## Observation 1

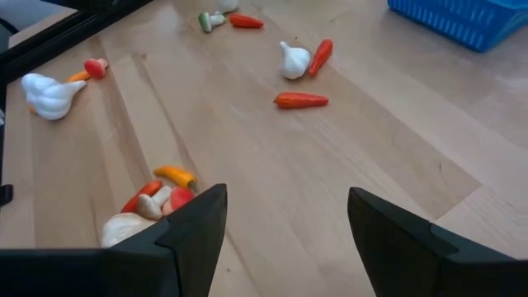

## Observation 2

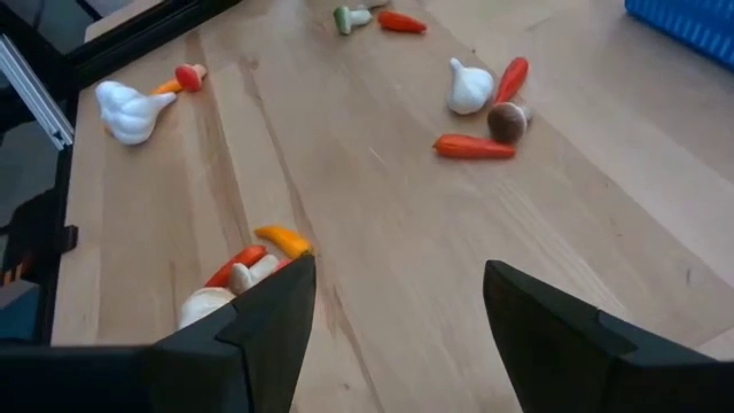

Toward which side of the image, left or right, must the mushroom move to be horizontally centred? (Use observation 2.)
Right.
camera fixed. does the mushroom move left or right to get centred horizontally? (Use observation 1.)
Right.
